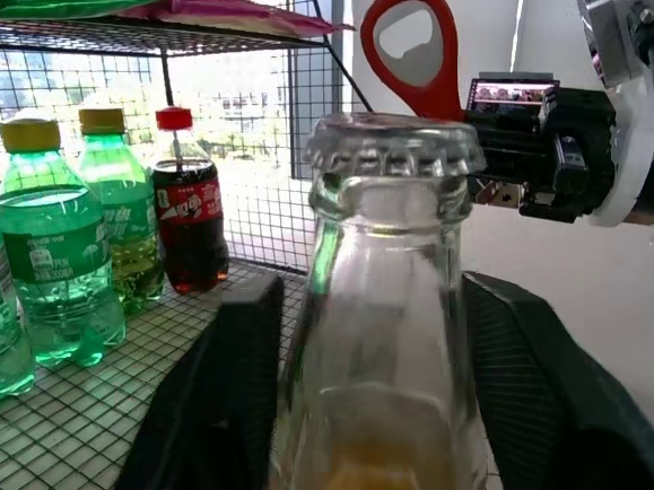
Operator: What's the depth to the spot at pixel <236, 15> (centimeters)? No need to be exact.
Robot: 24 cm.
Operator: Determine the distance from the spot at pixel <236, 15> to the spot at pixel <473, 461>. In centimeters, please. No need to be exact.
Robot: 23 cm.
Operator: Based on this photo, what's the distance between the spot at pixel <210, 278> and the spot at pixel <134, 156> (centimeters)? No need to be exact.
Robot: 13 cm.
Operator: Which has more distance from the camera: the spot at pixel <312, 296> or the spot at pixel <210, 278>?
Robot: The spot at pixel <210, 278>.
